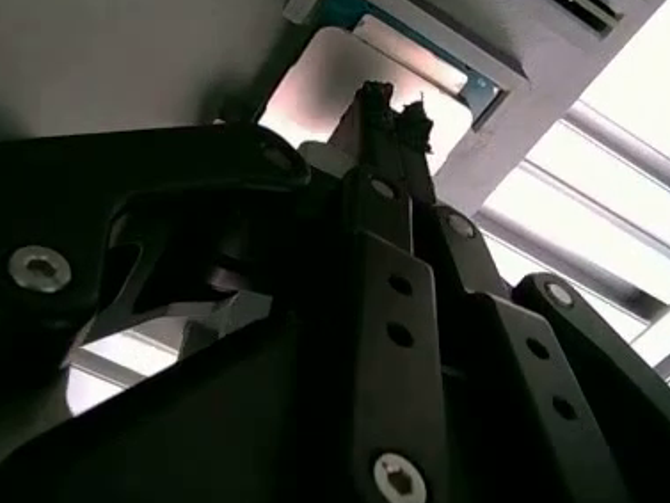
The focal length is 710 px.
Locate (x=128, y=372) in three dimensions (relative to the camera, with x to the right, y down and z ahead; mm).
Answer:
(-71, 41, 247)

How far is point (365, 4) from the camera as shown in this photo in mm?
150

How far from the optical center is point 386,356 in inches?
3.14

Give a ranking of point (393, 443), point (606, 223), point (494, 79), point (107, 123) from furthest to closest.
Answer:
1. point (606, 223)
2. point (107, 123)
3. point (494, 79)
4. point (393, 443)

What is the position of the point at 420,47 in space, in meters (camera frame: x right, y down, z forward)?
(0.019, -0.046, 0.156)

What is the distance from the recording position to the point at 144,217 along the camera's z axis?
3.78 inches

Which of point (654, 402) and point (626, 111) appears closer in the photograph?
point (654, 402)

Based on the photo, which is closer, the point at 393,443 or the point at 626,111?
the point at 393,443

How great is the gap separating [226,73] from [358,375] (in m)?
0.116

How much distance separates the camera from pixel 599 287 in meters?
0.224

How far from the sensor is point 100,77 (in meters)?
0.172

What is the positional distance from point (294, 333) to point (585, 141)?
0.131 meters

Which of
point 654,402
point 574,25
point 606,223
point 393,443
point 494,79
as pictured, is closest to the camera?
point 393,443

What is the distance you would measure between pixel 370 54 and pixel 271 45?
0.027m

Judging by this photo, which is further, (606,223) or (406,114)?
(606,223)

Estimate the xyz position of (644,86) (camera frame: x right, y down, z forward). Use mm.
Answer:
(80, -43, 180)

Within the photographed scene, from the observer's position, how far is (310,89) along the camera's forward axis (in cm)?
16.0

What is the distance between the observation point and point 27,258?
0.075 metres

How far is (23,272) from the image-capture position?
7.3 centimetres

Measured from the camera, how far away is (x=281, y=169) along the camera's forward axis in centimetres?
11.1

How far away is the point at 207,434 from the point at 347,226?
1.68 inches

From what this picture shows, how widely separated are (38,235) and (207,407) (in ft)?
0.089

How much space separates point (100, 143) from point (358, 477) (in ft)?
0.194
